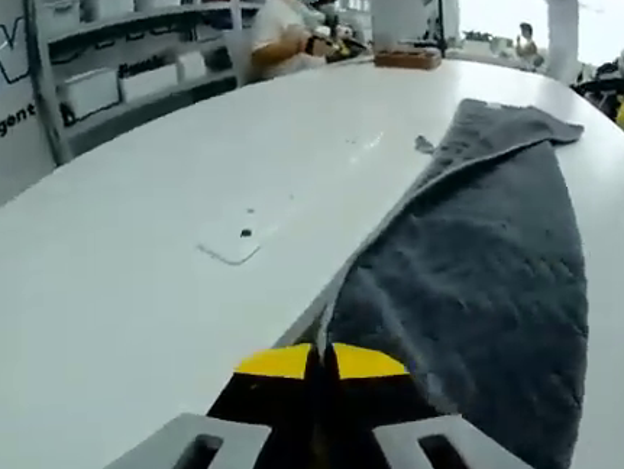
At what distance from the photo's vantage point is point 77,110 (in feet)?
4.521

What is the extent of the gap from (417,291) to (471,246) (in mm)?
60

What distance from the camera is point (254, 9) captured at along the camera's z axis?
2302mm

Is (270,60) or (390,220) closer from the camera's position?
(390,220)

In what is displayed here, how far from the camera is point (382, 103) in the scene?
1.915 feet

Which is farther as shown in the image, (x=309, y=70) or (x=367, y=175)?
(x=309, y=70)

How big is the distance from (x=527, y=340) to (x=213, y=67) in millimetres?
2753

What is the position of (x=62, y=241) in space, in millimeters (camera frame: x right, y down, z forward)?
(-295, 15, 276)

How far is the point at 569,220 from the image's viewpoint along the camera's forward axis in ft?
0.669

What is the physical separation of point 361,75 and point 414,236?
35.39 inches

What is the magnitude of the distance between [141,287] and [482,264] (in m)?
0.250

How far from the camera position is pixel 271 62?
124.5cm

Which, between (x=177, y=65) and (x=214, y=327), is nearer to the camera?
(x=214, y=327)

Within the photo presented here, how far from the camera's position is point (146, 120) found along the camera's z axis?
7.062ft

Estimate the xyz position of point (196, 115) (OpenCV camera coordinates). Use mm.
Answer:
(-285, -286, 671)

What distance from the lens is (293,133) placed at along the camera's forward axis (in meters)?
0.458

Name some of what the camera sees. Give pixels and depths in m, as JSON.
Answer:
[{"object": "white table", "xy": [109, 297], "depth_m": 0.204}, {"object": "dark grey quilted towel", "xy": [485, 254], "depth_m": 0.188}]

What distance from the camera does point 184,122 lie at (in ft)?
2.073
